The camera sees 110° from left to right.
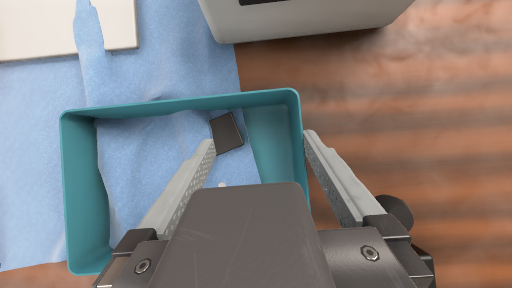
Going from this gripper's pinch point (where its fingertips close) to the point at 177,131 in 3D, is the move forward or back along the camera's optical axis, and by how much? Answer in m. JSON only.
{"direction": "forward", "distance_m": 0.034}

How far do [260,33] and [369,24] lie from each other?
11.6 cm

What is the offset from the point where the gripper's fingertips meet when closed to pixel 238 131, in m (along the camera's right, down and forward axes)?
(-0.021, -0.012, 0.029)

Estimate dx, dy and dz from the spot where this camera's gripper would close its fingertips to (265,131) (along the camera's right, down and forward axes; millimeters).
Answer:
(9, -13, 35)

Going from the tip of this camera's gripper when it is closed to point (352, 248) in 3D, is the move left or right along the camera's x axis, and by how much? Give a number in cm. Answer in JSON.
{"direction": "right", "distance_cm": 2.7}

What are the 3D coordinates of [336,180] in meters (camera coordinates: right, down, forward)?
(0.043, 0.020, 0.097)

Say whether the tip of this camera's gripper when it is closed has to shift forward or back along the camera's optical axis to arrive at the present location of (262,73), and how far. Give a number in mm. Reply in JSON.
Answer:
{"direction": "forward", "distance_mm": 40}

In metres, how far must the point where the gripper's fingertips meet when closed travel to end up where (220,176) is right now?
0.065

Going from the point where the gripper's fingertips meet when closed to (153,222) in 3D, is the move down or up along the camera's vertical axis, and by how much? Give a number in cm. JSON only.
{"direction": "down", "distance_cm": 3.7}

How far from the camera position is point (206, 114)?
0.201 meters

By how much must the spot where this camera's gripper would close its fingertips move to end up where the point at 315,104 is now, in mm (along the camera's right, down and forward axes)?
(66, -44, 36)

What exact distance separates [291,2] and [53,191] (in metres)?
0.329

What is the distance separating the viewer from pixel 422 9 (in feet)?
0.667

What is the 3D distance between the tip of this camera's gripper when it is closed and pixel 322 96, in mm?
98

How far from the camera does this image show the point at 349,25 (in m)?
0.189

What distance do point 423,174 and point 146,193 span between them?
31.1 centimetres

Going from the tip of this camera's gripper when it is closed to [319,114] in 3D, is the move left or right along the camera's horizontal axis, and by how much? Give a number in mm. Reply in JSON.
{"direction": "right", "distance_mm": 71}

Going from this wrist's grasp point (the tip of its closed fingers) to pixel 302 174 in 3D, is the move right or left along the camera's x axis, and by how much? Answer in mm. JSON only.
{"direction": "right", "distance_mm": 40}

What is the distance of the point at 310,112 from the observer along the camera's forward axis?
205mm

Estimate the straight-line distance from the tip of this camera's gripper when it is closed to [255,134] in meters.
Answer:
0.037
